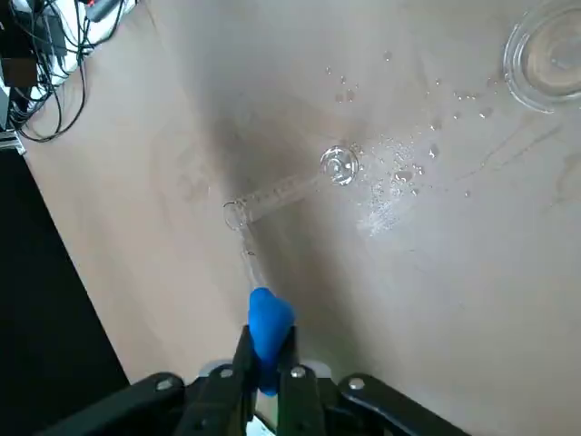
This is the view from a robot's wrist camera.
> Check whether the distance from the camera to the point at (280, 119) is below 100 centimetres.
Yes.
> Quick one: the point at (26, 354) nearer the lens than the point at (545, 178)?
No.
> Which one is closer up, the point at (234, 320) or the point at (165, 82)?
The point at (165, 82).
